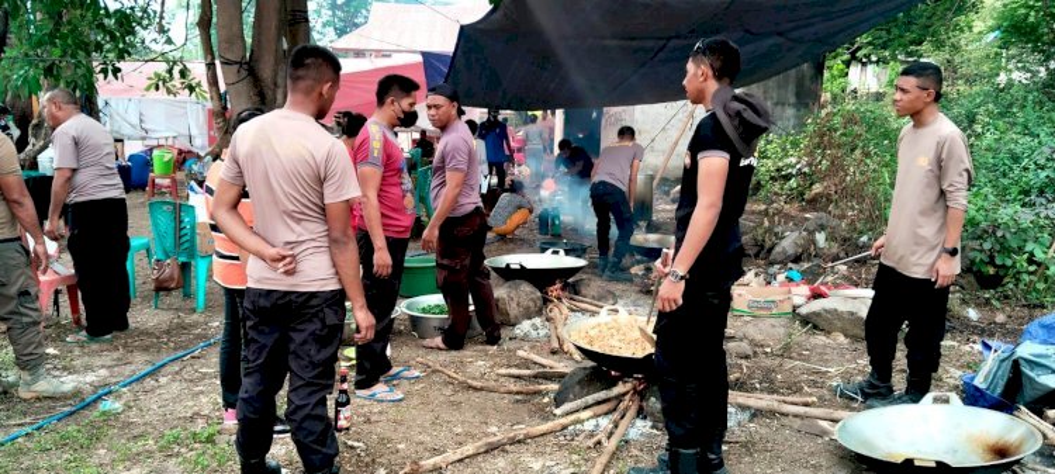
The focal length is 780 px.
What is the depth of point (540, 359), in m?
5.602
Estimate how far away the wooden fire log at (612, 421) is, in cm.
443.8
